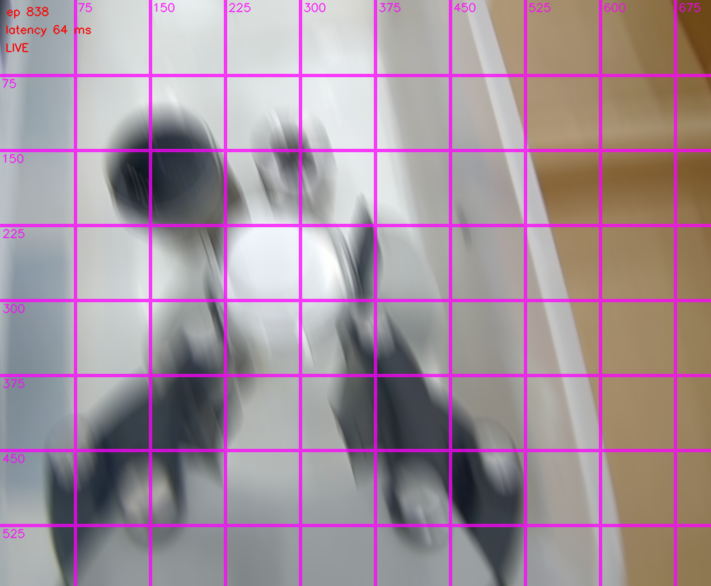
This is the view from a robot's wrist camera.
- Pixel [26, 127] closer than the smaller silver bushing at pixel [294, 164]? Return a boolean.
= True
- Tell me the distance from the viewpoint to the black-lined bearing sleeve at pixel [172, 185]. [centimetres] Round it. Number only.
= 18
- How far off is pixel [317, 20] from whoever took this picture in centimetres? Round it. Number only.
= 21
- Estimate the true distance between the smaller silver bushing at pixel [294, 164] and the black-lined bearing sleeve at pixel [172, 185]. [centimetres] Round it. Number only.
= 7
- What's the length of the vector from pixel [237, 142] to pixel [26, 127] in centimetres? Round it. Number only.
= 12
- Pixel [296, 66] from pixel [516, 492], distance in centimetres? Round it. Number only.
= 25
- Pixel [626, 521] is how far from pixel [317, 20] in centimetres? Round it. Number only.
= 33
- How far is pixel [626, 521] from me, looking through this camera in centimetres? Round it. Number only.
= 21
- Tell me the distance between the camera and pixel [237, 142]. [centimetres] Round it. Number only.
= 22
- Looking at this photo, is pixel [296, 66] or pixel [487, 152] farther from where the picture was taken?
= pixel [296, 66]
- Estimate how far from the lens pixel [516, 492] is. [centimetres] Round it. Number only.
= 7
